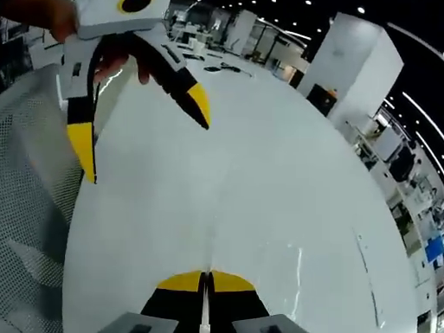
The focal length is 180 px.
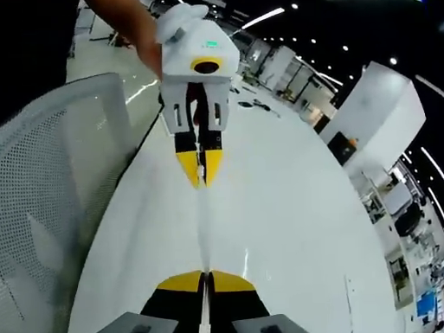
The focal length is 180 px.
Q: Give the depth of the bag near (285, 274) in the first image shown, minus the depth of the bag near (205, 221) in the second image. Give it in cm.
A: -7.2 cm
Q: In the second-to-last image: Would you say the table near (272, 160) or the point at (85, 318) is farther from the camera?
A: The table near (272, 160)
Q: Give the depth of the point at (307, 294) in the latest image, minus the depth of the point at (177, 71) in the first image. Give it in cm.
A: 10.6 cm
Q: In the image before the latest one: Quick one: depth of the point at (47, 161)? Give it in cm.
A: Around 16.1 cm
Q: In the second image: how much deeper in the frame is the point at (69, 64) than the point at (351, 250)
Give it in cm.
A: Around 163.8 cm
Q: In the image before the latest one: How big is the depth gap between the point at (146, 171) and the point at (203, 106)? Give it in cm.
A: Around 7.3 cm
